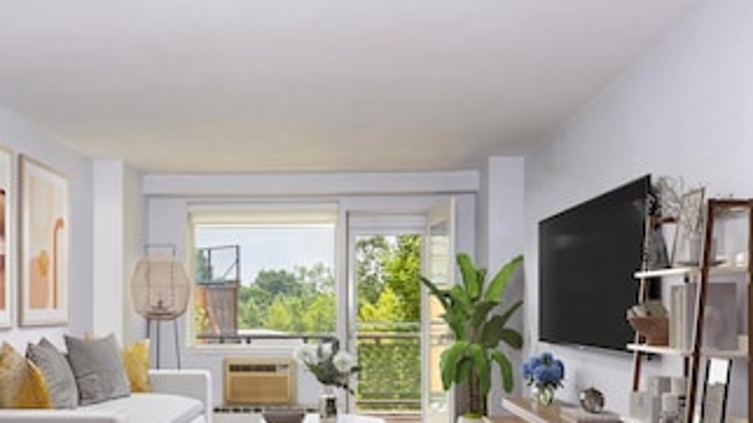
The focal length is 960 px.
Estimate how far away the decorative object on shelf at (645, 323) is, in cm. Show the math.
Edges: (649, 300), (649, 346)
Real size: about 19.4 cm
Size in pixels = 346 - 300 = 46 px
Distance from the camera = focal length * real size / size in pixels = 960 * 19.4 / 46 = 404.9 cm
